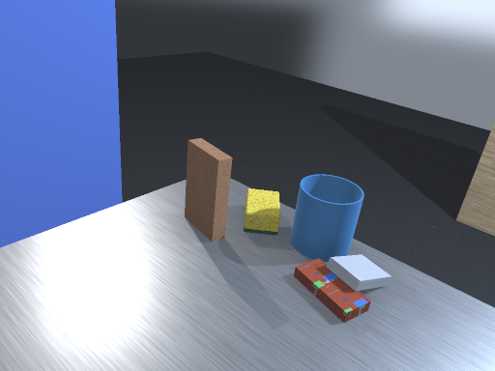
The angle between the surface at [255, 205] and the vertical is 90°.
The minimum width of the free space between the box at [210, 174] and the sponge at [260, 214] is 1.5 in.
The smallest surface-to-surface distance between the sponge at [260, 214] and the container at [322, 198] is 0.9 in.
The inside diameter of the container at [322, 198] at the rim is 3.7 in.
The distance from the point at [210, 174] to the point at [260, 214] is 4.6 in.
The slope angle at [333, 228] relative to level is 90°.
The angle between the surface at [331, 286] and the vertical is 90°.
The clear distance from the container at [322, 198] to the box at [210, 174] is 4.3 in.
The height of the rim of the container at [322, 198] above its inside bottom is 3.8 in.
